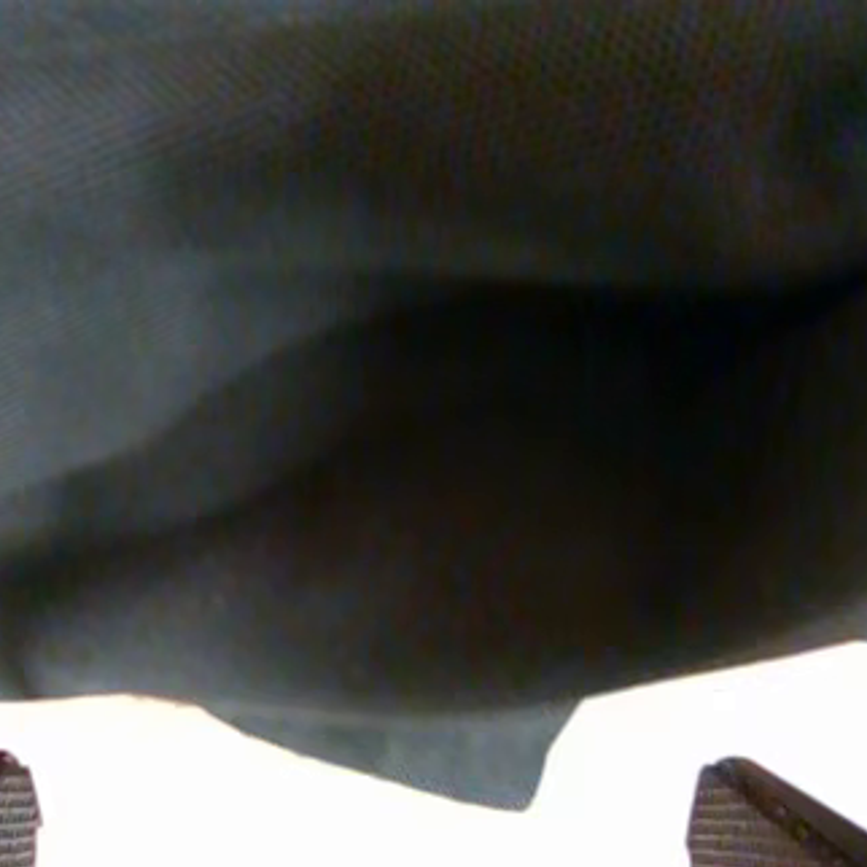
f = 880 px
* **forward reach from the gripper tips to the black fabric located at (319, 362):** 2.8 centimetres
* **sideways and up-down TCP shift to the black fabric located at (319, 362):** left by 0.5 centimetres, up by 4.1 centimetres
